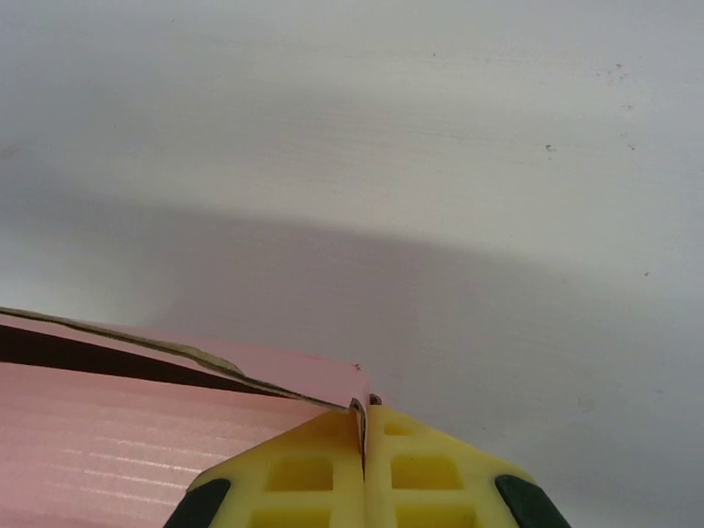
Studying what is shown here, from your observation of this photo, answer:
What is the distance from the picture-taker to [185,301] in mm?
224

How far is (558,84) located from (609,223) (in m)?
0.092

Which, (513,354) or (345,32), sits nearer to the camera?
(513,354)

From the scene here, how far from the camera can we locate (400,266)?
21.9cm

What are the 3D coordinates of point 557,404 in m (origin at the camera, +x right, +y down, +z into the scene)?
(0.089, 0.062, 0.188)

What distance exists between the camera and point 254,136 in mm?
259

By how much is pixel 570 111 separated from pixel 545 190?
55 mm

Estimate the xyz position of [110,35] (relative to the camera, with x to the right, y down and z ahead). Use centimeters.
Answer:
(-17.7, -16.5, 30.9)

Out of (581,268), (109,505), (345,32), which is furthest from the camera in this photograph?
(345,32)

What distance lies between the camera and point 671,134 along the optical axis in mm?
230

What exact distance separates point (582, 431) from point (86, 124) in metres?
0.333

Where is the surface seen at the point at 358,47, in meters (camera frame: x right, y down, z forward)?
(0.002, -0.140, 0.277)

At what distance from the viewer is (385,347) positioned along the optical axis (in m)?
0.205

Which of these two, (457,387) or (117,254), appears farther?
(117,254)

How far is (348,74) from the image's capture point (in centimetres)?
27.0

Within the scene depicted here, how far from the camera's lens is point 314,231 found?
0.231m

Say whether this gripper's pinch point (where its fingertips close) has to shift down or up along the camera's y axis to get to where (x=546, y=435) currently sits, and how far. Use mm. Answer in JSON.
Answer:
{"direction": "down", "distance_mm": 38}

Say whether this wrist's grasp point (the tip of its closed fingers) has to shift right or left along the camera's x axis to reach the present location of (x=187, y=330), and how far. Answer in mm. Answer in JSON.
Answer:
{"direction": "left", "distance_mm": 86}

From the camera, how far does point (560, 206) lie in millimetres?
222

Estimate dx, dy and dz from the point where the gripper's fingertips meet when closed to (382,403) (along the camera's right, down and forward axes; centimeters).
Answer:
(1.2, 2.8, 10.2)

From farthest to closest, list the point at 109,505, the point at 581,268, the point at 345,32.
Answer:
the point at 345,32 → the point at 581,268 → the point at 109,505

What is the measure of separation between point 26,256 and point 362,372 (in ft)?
0.675

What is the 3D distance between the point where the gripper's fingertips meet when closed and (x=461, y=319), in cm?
12.4

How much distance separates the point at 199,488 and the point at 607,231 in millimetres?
219

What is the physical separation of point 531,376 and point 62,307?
244mm

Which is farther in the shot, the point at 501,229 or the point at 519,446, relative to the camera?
the point at 501,229

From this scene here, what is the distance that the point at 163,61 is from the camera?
29.3cm
